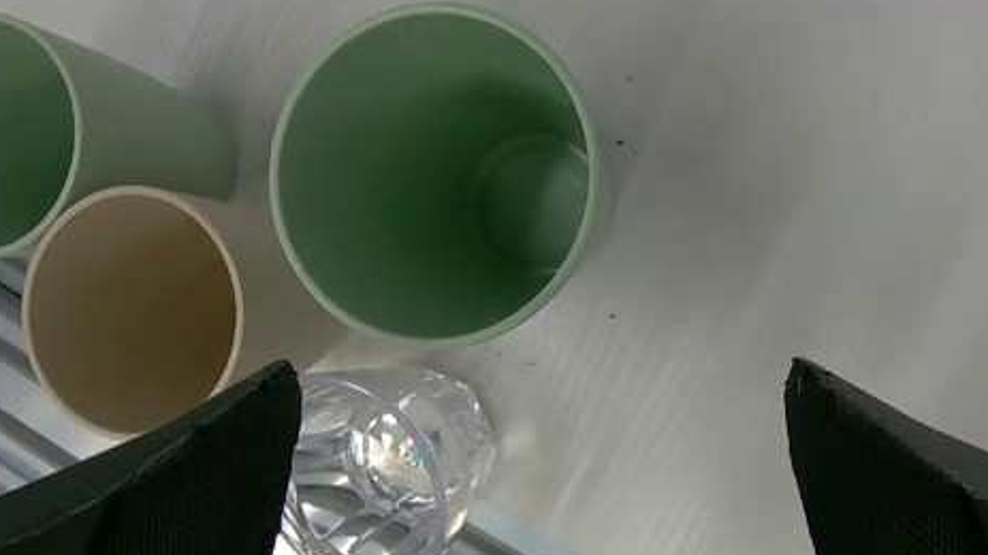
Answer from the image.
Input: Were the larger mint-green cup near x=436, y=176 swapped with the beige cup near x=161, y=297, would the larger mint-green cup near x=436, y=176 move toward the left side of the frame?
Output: yes
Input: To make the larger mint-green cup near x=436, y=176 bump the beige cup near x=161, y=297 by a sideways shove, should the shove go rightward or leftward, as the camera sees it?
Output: leftward
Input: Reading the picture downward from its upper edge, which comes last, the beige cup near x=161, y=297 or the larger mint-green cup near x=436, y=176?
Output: the beige cup
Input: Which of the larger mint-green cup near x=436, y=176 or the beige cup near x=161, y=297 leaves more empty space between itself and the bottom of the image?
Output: the larger mint-green cup
